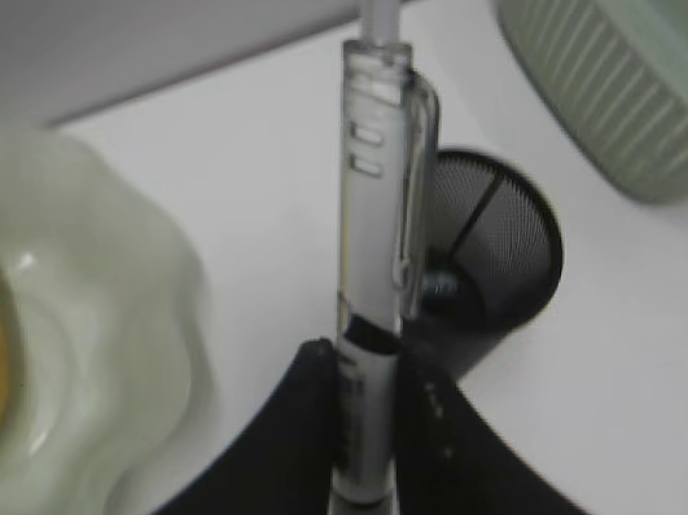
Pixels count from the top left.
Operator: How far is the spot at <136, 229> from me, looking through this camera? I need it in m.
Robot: The depth is 0.305 metres.
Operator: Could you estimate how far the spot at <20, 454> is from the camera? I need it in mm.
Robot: 284 millimetres, roughly.
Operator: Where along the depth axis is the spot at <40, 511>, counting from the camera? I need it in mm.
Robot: It's about 287 millimetres away.
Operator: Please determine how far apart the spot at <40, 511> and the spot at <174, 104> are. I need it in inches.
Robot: Somewhere around 8.7 inches.
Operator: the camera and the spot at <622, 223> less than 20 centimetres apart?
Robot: no
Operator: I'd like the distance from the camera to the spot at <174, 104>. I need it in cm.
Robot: I'd say 37.4 centimetres.
